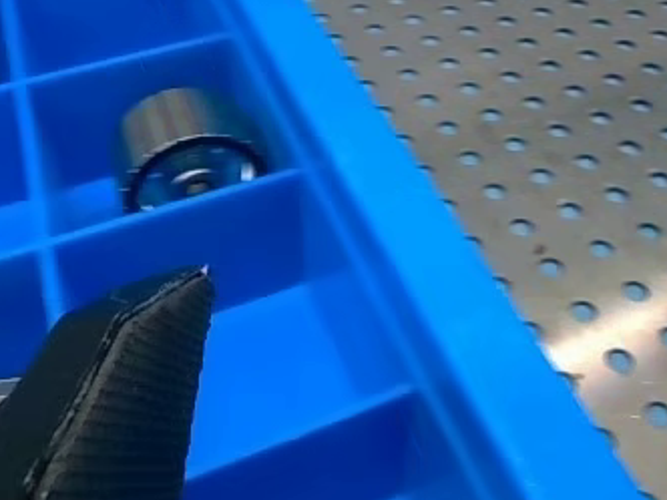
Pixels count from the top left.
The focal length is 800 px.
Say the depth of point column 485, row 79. 25.5 centimeters.
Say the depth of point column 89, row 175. 21.2 centimeters.
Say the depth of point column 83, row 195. 21.1 centimeters.
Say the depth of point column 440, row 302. 12.0 centimeters.
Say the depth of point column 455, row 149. 23.4 centimeters.
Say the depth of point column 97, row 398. 7.4 centimeters.
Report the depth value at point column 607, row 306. The camera is 19.3 centimeters from point column 607, row 306.
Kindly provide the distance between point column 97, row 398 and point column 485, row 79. Approximately 20.7 centimeters.
